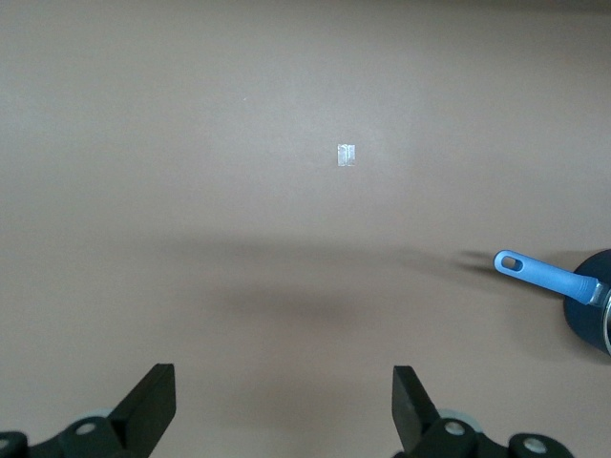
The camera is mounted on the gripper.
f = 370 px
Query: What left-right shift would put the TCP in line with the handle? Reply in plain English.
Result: Compared with the fingertips, the handle sits off to the side by 11.3 inches to the right.
